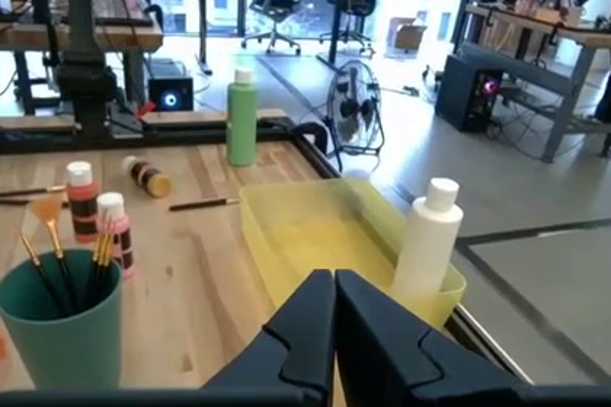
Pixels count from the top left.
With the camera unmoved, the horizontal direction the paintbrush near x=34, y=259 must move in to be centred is right.
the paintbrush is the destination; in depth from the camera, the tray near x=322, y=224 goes closer
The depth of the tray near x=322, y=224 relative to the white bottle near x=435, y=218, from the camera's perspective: farther.
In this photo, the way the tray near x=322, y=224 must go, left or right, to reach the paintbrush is left.
